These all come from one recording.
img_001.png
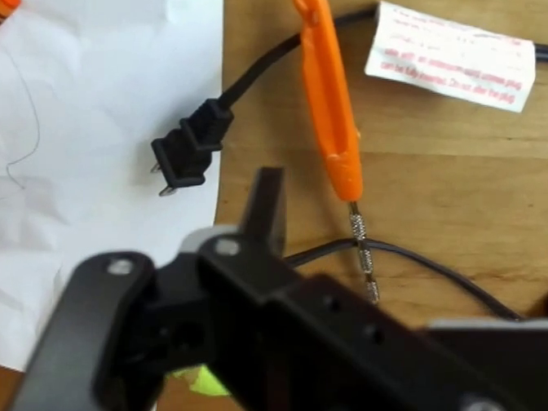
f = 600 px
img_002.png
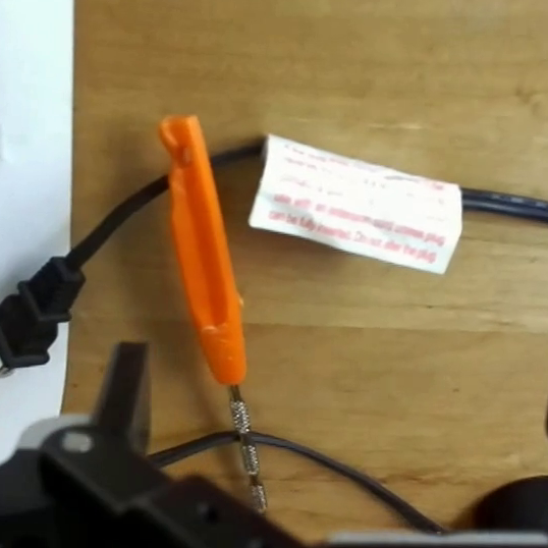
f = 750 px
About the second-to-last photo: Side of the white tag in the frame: right.
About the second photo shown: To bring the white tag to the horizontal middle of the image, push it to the left.
